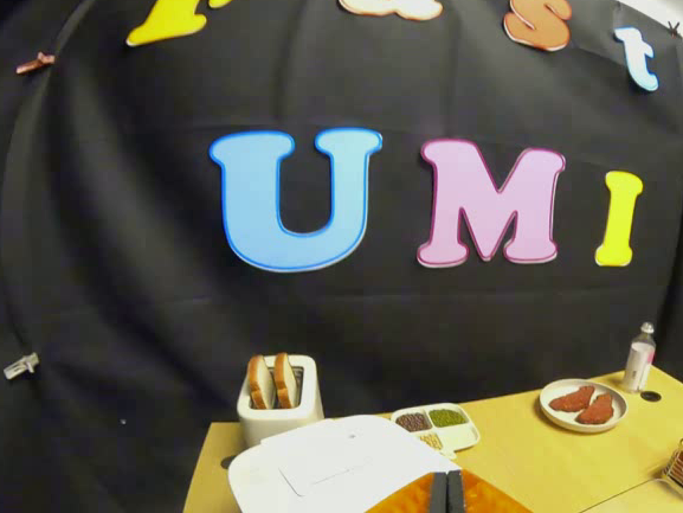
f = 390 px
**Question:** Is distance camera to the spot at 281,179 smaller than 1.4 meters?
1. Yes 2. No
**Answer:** 1

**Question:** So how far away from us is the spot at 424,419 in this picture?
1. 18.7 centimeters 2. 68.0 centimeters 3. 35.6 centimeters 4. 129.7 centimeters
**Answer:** 2

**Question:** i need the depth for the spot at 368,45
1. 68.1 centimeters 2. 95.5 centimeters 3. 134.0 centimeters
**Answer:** 1

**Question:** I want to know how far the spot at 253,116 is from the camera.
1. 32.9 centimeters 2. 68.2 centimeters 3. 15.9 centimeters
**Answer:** 2

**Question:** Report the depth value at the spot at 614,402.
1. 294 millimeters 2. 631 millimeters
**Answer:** 2

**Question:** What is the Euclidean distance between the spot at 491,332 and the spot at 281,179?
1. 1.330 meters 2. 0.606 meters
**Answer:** 2

